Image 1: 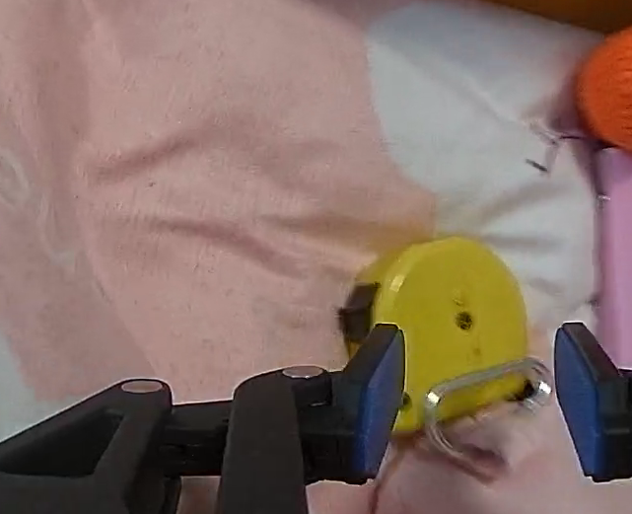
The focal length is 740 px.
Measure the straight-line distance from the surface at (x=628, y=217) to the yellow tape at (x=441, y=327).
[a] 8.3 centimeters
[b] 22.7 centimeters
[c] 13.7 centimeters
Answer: a
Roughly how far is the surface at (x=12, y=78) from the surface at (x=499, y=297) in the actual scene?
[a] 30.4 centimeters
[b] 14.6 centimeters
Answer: b
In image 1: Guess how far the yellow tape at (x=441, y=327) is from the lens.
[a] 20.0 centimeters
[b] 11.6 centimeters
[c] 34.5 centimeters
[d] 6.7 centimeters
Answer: a
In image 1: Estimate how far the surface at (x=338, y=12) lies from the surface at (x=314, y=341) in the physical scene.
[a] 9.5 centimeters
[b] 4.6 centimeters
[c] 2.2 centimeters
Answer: a
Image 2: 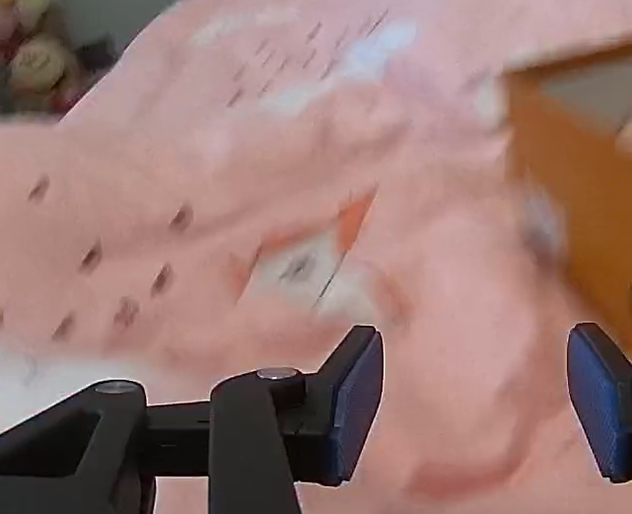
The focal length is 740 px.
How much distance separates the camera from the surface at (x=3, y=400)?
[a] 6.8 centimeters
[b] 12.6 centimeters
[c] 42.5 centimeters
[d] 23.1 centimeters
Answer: d
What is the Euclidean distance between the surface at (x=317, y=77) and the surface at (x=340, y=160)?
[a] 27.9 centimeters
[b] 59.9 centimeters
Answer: a
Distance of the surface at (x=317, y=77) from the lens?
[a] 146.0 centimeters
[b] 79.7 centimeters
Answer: b
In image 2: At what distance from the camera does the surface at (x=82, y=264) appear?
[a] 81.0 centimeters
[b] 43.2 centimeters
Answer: b
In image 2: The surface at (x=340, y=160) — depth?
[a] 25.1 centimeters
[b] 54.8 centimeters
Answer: b
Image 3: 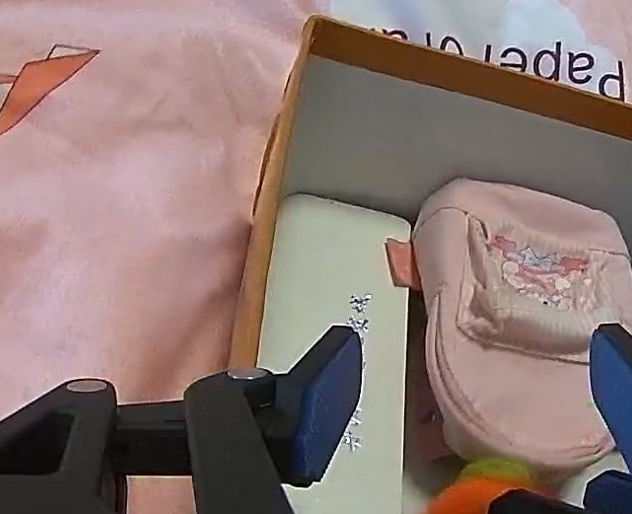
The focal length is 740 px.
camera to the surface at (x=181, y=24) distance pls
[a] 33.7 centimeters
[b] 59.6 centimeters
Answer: a
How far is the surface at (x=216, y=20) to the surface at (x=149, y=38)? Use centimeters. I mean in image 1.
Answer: 2.0 centimeters
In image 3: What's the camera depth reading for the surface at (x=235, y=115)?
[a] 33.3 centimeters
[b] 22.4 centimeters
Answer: a
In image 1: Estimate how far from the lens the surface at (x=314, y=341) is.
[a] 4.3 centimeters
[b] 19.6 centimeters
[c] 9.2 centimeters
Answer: b
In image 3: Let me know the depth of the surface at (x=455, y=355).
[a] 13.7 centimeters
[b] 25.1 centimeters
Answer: b
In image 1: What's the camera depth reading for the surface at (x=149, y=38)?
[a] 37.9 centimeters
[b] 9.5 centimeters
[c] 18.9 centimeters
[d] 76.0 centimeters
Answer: c
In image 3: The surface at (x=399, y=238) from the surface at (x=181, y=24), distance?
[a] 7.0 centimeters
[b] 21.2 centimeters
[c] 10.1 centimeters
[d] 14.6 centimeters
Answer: d
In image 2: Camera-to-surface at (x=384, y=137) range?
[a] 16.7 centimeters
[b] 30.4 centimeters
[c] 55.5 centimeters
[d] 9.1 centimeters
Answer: c
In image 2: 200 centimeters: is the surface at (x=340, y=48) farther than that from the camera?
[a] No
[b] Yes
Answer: a
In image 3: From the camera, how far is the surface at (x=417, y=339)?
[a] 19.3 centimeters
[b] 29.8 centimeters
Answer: b
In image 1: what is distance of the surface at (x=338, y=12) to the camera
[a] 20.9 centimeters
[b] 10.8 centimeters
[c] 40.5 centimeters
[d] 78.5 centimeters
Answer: a
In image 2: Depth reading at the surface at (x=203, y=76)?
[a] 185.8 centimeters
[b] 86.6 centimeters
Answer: b
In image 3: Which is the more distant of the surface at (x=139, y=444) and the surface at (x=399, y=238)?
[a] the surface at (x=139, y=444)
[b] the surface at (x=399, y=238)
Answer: b
